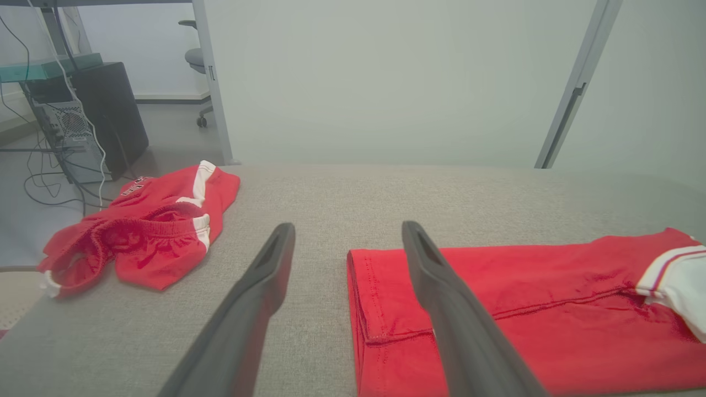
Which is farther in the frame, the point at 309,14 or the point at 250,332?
the point at 309,14

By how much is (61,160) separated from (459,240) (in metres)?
1.577

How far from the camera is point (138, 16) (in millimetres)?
2196

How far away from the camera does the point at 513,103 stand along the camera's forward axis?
0.756 m

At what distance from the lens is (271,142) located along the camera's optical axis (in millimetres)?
817

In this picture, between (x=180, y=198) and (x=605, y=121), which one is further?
(x=605, y=121)

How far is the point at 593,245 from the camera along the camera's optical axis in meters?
0.290

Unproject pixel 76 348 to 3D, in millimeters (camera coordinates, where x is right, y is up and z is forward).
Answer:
(-226, -112, 209)

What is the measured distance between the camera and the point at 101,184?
1164 mm

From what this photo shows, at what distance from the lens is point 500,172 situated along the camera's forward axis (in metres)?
0.499

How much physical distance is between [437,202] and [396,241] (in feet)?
0.374

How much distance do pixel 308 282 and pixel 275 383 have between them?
0.089 metres

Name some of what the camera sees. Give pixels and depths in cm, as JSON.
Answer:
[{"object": "garment", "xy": [523, 309], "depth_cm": 23.1}]

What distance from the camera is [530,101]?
2.466 ft

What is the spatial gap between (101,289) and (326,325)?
22.8 centimetres

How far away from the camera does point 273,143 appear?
2.686 feet

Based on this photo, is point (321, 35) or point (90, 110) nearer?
point (321, 35)

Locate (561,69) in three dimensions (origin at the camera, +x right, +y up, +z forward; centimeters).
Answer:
(56.9, 39.1, 70.6)
